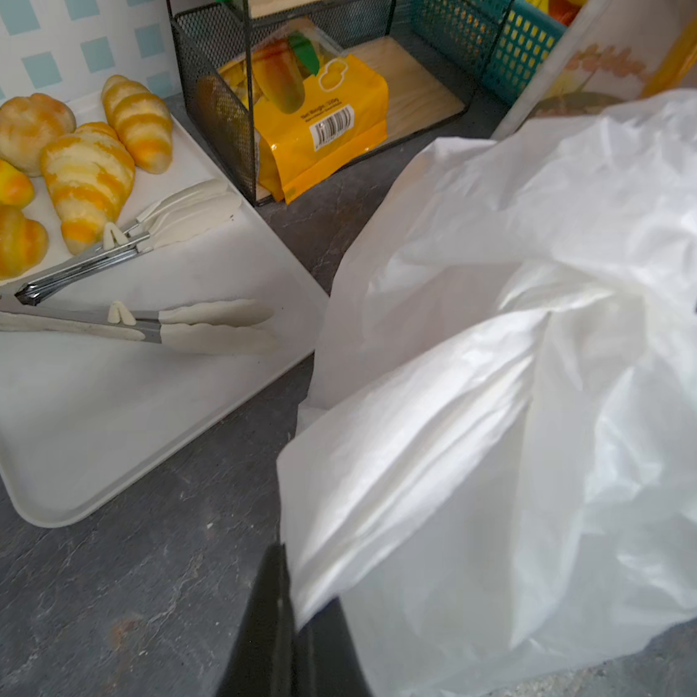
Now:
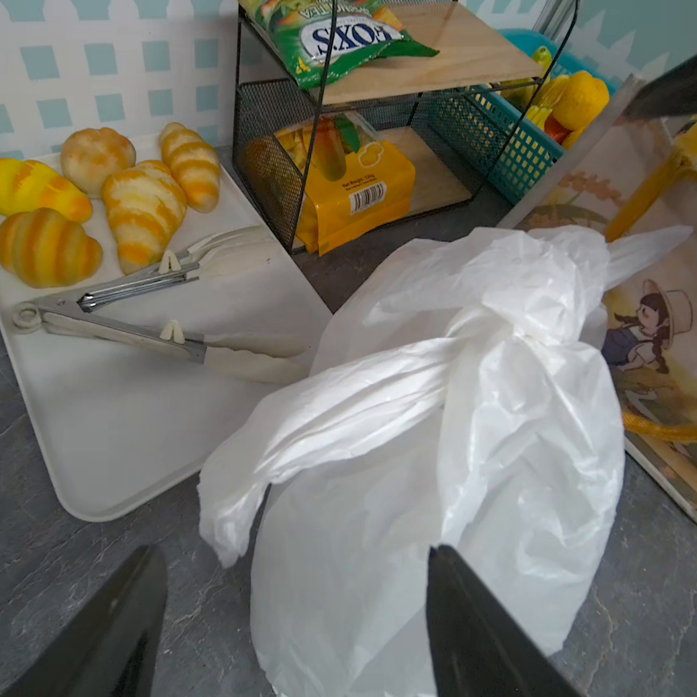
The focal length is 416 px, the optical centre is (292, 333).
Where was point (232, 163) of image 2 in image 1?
[186, 112]
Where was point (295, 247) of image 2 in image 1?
[260, 197]
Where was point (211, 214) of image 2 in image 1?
[165, 174]
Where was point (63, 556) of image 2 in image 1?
[28, 564]
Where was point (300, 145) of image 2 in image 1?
[247, 76]
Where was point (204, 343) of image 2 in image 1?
[159, 321]
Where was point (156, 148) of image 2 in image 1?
[100, 108]
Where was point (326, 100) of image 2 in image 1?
[255, 12]
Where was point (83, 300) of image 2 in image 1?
[26, 291]
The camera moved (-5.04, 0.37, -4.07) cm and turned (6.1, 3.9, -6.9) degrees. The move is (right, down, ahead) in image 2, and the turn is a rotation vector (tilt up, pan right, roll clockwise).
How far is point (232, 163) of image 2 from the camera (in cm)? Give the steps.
In image 1: (186, 112)
Lens distortion: small, but non-square pixels can throw off triangulation
Depth by eye: about 52.8 cm
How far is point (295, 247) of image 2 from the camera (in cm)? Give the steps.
In image 1: (260, 197)
Lens distortion: small, but non-square pixels can throw off triangulation
Depth by eye: about 46.1 cm
